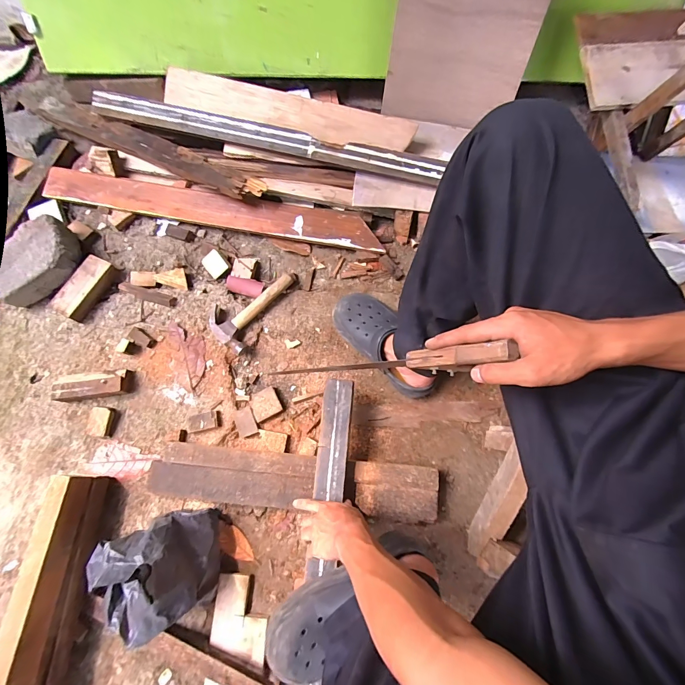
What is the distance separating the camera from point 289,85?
93.6 cm

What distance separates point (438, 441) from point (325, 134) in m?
0.755

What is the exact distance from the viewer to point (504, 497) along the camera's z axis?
22.54 inches

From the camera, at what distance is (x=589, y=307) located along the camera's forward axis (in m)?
0.336

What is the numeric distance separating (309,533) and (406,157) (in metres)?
0.798

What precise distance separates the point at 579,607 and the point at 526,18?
1.105 metres

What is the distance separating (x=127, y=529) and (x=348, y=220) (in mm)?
804

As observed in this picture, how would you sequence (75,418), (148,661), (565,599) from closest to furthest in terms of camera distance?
(565,599), (148,661), (75,418)

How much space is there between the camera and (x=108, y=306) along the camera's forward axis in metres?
0.824

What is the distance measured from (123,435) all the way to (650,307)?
2.926ft

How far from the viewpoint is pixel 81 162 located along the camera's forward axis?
919 mm

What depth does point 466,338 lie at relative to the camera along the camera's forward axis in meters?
0.342

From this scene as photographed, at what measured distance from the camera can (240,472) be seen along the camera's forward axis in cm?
67.0

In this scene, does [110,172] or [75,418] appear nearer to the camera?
[75,418]

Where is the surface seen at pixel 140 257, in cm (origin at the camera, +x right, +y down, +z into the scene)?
(-50.8, -21.4, 86.6)

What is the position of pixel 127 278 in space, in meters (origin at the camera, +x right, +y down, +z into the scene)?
(-0.521, -0.155, 0.837)

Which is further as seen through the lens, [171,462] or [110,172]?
[110,172]

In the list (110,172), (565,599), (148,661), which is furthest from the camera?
(110,172)

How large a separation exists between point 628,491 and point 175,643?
72.4cm

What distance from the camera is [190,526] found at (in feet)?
2.011

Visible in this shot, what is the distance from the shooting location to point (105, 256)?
33.78 inches

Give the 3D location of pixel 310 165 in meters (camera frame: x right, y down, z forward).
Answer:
(-0.078, -0.429, 0.837)

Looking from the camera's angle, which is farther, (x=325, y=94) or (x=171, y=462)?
(x=325, y=94)
